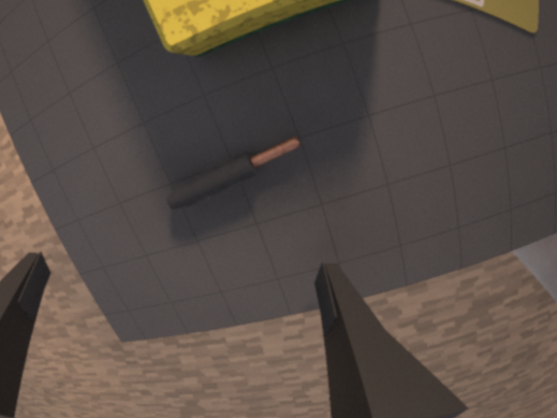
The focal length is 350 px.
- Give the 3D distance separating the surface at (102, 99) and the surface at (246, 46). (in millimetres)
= 60
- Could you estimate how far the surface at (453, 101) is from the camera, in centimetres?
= 11.2
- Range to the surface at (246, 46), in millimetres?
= 110
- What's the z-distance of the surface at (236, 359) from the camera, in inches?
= 44.7
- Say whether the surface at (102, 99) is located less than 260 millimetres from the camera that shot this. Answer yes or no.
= yes
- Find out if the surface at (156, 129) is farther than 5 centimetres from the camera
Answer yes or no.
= yes
